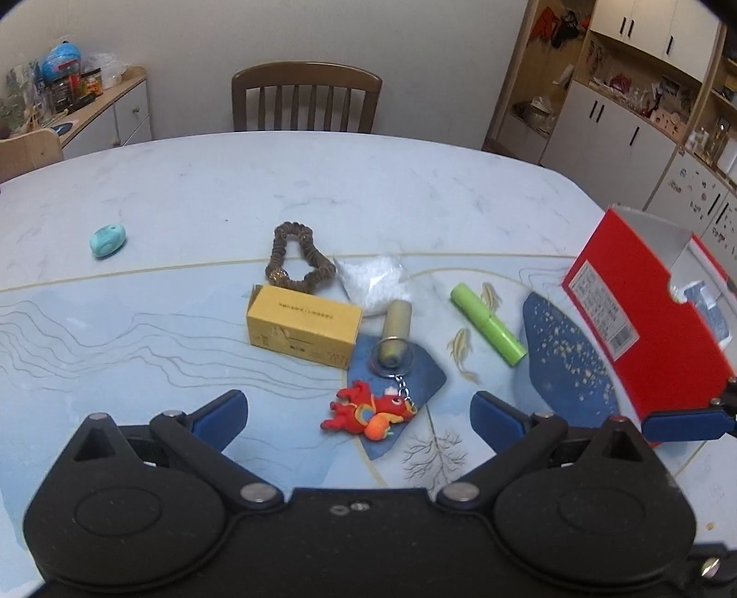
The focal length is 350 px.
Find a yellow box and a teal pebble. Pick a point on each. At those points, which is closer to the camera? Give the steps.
Yellow box: at (290, 322), depth: about 20.7 cm
Teal pebble: at (108, 239), depth: about 24.9 cm
Comparison: 20.7 < 24.9
Closer: yellow box
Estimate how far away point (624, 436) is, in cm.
7.4
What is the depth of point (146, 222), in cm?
29.5
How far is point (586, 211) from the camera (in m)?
0.489
